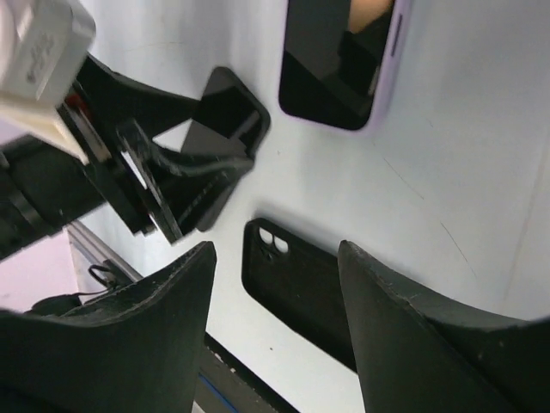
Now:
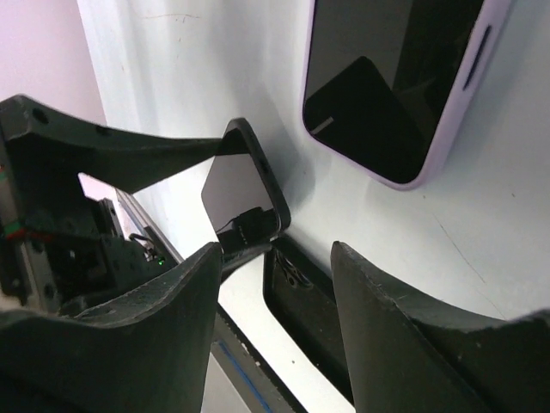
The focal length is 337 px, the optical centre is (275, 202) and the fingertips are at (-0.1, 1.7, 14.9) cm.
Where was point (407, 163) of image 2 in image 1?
[358, 113]
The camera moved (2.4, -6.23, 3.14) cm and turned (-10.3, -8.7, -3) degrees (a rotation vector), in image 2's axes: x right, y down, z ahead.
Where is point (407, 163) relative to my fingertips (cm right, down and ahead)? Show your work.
In image 1: (358, 113)
Lens distortion: small
Without the rotation = (358, 113) rotated by (10.3, 8.7, 3) degrees = (430, 44)
Shift in y = 44 - 163 = -119 px
Pixels from centre = 44 - 202 = -158 px
Depth = (focal length × move down - pixels from centre × move ahead) / shift = (337 × (-6.23) - (-158) × 3.14) / (-119) = (-2099.51 - (-496.12)) / (-119) = -1603.39 / (-119) = 13.5 cm
Right of the camera = (x - centre x) × depth / focal length = (407 - 275) × 13.5 / 337 = 5.3 cm
Down from the camera = (y - centre y) × depth / focal length = (163 - 202) × 13.5 / 337 = -1.6 cm
From the fingertips = (right, down, depth) - fingertips = (5.3, -1.6, 13.5) - (-0.1, 1.7, 14.9) = (5.4, -3.3, -1.4) cm
Between the fingers? no
